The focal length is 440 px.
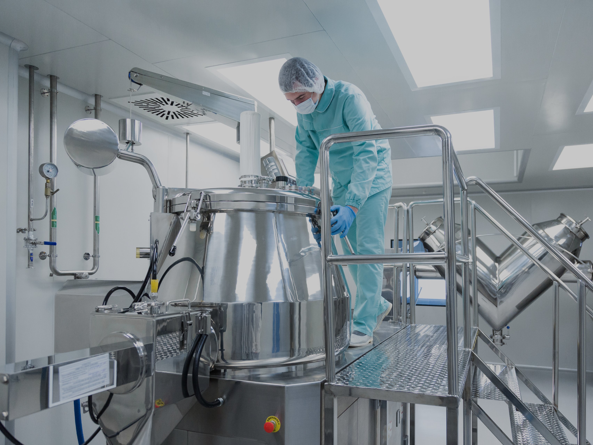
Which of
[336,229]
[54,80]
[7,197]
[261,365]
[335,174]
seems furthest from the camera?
[54,80]

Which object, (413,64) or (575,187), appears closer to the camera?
(413,64)

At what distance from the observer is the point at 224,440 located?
106 cm

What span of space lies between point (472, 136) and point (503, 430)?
2506 mm

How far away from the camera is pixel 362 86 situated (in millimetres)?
2951

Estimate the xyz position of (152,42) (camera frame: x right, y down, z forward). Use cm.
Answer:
(-80, -100, 246)

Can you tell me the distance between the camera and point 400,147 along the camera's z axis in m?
4.39

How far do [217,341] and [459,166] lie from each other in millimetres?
1100

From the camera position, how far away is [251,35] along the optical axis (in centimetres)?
237

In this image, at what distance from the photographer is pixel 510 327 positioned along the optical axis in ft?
19.8

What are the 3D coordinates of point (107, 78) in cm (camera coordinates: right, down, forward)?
(-125, -95, 292)

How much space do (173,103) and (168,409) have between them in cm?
260

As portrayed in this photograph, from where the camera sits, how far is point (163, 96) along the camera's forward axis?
10.0 ft

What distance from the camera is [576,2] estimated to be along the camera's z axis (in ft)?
6.46

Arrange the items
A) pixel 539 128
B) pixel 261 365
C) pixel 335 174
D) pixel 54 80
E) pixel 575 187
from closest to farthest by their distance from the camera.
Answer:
pixel 261 365, pixel 335 174, pixel 54 80, pixel 539 128, pixel 575 187

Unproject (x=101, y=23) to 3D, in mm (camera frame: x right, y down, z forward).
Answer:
(-998, -1021, 2270)

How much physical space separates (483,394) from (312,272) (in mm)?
1412

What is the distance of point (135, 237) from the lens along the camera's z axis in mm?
3521

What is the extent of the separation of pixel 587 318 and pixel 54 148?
5.86m

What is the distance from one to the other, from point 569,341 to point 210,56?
5.75 m

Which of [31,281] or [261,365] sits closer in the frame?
[261,365]

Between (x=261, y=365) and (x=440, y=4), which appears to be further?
(x=440, y=4)

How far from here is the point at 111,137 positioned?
3.69ft
